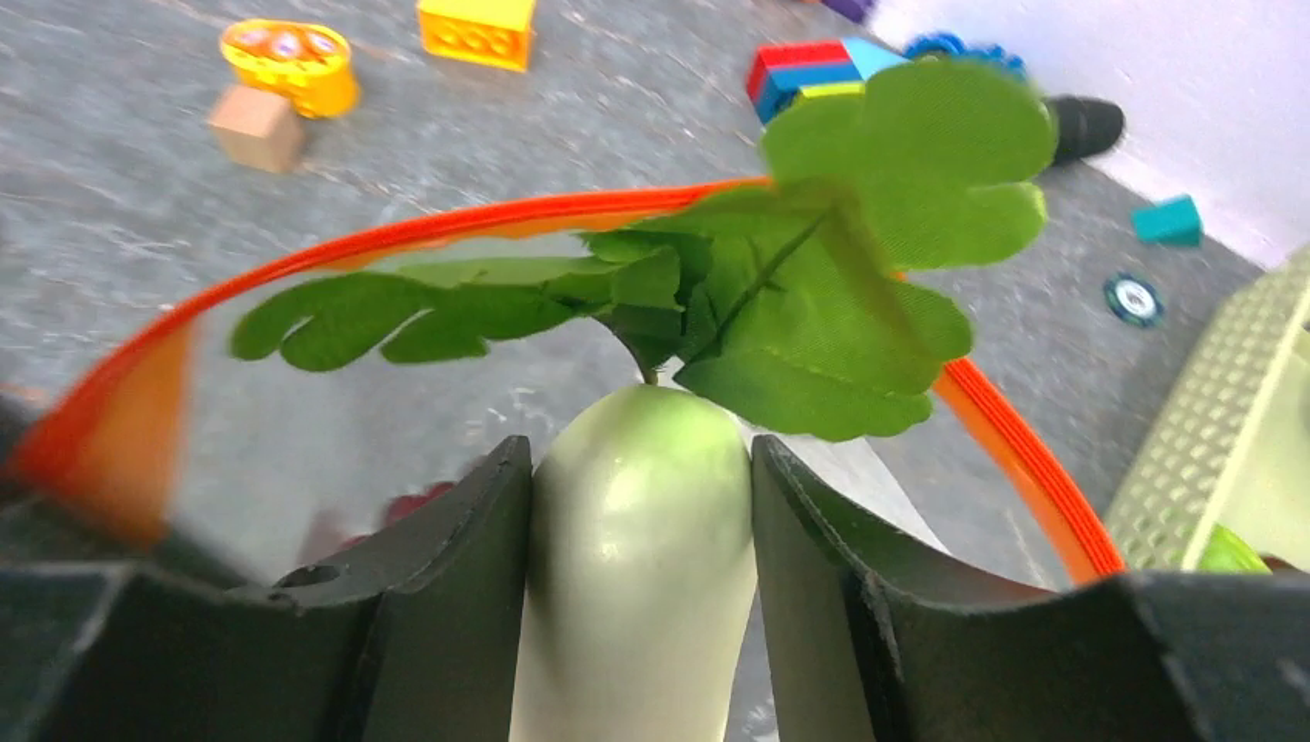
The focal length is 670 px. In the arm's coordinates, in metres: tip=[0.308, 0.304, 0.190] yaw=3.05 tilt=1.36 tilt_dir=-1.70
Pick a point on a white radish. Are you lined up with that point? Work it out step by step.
White radish: at (643, 547)
Going straight down, the gripper lands at: (644, 448)
Error right in the picture ≈ -0.003 m
Error up in the picture ≈ -0.026 m
Picture right, in the arm's axes = (cos(yaw), sin(yaw)) = (cos(3.05), sin(3.05)) = (-0.996, 0.091)
Picture up, in the arm's axes = (-sin(yaw), cos(yaw)) = (-0.091, -0.996)
Move = error right * picture right + error up * picture up = -0.003 * (-0.996, 0.091) + (-0.026) * (-0.091, -0.996) = (0.005, 0.026) m
Target = tip + move = (0.308, 0.304) + (0.005, 0.026) = (0.313, 0.330) m
Distance to move = sqrt(0.005^2 + 0.026^2) = 0.026 m
Lined up (within 0.02 m)? 0.026 >= 0.02, so no
